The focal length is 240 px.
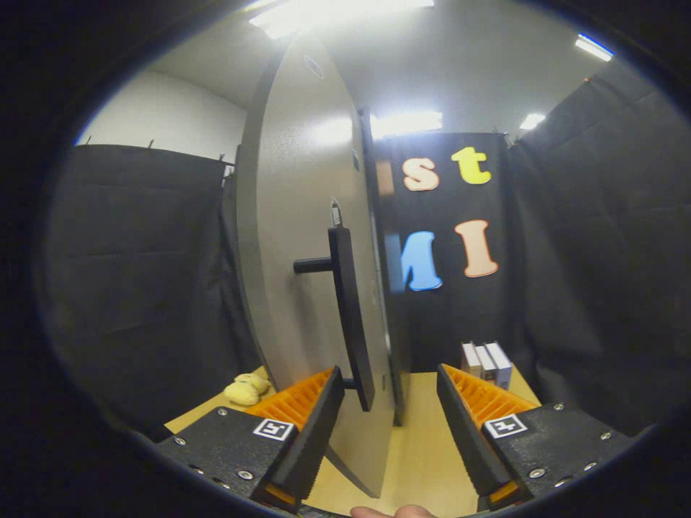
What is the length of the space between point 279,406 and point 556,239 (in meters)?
1.060

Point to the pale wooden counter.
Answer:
(422, 447)

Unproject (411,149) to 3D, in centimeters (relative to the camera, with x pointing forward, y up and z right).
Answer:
(102.3, 63.2, 29.8)

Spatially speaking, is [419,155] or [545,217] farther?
[419,155]

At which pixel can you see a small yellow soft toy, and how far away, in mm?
[245, 388], 694 mm

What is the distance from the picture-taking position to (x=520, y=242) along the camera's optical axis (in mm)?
871

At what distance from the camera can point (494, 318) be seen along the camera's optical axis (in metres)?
0.916

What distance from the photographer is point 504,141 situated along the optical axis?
35.35 inches

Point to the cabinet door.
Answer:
(299, 237)

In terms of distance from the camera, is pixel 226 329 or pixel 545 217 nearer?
pixel 545 217

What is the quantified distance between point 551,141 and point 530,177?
0.820 feet

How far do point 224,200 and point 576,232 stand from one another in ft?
5.933

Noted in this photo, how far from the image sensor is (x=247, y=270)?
4.64 inches

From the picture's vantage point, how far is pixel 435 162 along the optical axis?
3.265 feet

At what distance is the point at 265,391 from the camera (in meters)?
0.766

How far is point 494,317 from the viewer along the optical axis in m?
0.917

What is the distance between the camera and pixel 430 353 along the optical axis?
39.47 inches

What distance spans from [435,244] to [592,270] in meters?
0.693

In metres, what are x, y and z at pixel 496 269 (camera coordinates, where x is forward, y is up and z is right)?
(0.924, -0.050, 0.686)

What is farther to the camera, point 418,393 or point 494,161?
point 494,161
